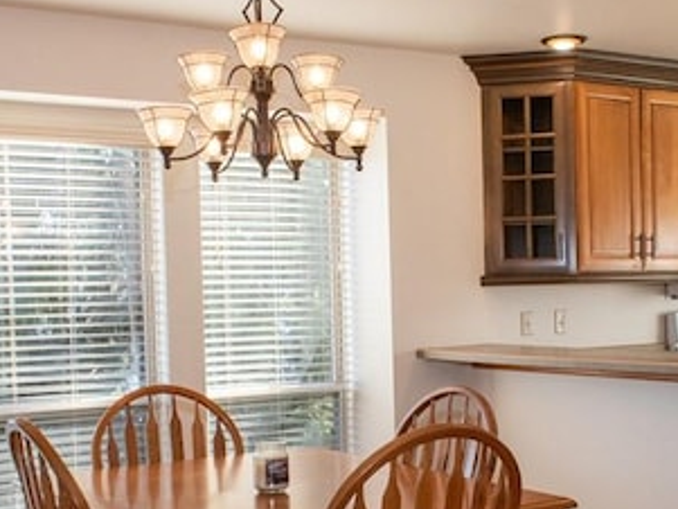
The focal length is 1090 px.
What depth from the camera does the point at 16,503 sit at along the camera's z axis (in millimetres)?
4119

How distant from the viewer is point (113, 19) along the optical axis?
13.7ft

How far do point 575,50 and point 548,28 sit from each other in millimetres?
434

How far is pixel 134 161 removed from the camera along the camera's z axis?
438 cm

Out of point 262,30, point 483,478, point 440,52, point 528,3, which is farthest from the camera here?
point 440,52

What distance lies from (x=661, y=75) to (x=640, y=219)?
678 mm

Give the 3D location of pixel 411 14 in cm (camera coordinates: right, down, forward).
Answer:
(27, -89, 414)

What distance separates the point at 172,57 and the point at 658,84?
226cm

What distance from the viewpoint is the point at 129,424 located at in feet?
10.9

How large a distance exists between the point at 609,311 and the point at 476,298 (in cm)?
81

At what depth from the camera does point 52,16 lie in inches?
160

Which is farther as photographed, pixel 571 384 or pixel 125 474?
pixel 571 384

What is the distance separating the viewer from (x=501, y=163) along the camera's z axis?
4.92 metres

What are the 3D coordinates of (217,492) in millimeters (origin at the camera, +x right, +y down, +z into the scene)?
(-309, 604, 2749)

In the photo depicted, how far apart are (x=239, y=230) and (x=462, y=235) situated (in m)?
1.01

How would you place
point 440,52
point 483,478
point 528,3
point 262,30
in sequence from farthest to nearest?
point 440,52 > point 528,3 > point 262,30 > point 483,478

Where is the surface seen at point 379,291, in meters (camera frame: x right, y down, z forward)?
(0.18, 0.16, 4.74)

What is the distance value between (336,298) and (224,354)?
608mm

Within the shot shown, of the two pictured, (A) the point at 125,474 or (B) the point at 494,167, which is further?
(B) the point at 494,167

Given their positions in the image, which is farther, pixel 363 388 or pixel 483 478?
pixel 363 388

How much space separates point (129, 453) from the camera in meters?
3.26

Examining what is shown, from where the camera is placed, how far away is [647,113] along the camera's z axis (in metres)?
5.02

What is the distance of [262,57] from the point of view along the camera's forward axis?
2702 mm
